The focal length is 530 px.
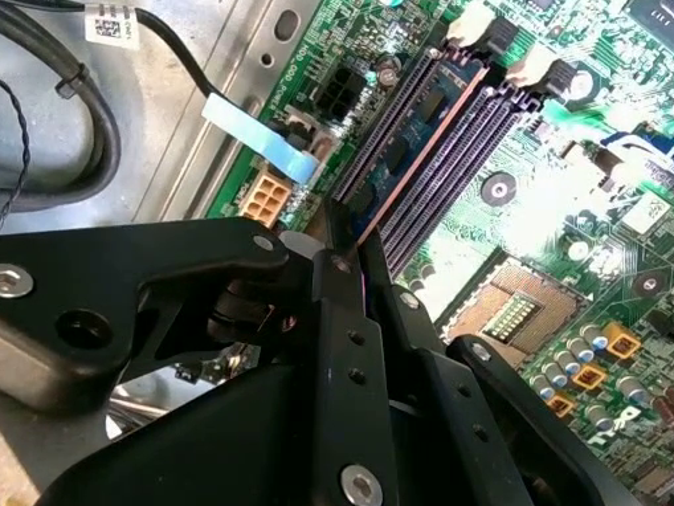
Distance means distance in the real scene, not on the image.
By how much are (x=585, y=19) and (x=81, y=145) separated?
0.162 m

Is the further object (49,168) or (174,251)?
(49,168)

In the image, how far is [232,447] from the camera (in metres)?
0.069

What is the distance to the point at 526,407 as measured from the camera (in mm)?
105

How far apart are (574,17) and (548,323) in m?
0.109

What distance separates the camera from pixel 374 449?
0.228 ft

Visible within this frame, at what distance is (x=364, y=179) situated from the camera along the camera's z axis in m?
0.164

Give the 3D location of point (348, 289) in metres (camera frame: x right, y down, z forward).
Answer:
(0.003, 0.008, 0.119)

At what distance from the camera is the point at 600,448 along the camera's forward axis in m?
0.243

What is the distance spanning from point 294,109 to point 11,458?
122mm

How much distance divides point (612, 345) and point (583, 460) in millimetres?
122

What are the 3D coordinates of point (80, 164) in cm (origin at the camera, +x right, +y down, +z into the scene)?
(-8.8, -3.0, 17.6)

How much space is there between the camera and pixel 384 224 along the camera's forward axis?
172 millimetres

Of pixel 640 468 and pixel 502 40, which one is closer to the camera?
pixel 502 40

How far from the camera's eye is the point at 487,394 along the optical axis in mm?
108

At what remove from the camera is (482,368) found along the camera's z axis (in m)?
0.113

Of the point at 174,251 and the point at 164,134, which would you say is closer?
the point at 174,251

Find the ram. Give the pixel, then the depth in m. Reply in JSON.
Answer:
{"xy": [423, 152], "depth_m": 0.143}
